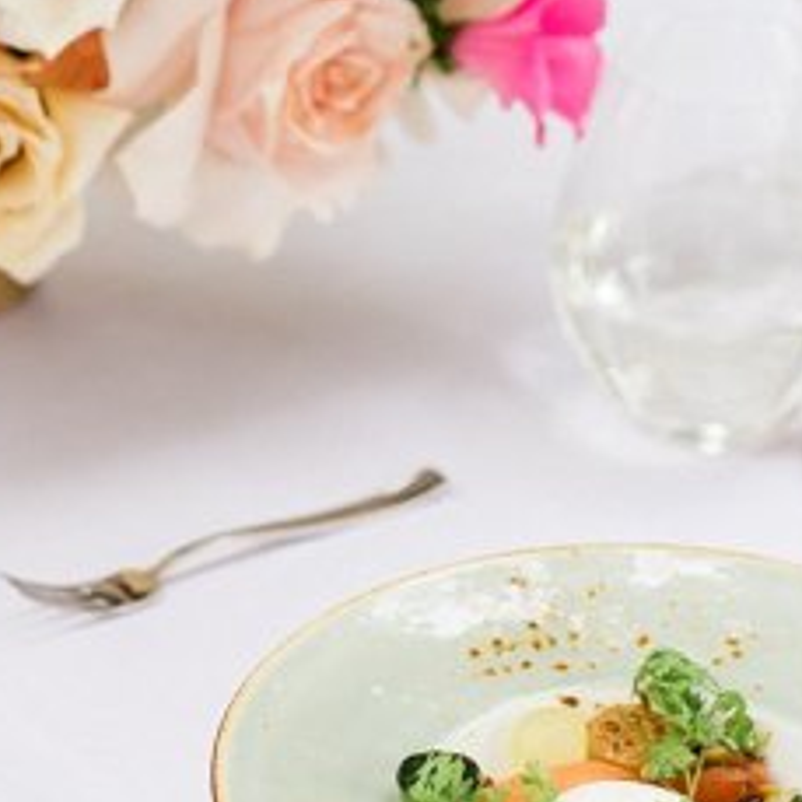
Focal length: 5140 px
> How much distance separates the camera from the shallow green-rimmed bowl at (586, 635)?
approx. 1.50 meters
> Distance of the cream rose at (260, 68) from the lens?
approx. 1.63 meters
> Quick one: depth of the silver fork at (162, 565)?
approx. 1.59 meters
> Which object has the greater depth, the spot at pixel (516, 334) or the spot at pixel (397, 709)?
the spot at pixel (516, 334)
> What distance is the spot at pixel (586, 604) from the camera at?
approx. 1.51 meters
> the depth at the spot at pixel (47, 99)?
approx. 1.63 meters
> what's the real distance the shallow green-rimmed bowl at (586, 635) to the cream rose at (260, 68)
approx. 0.23 meters
